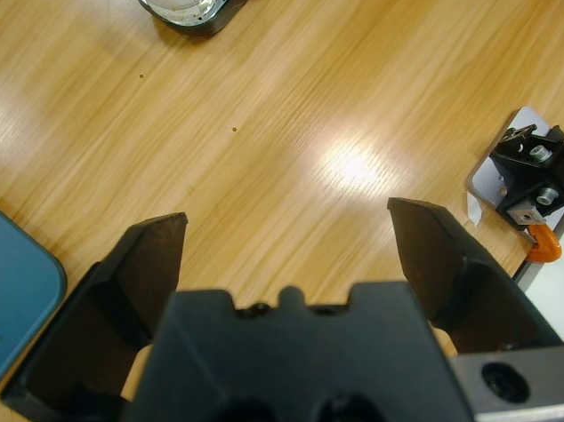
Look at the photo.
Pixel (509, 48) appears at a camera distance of 289 millimetres.
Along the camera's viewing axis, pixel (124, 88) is 259 millimetres out.
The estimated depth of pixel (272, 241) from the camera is 263 millimetres.
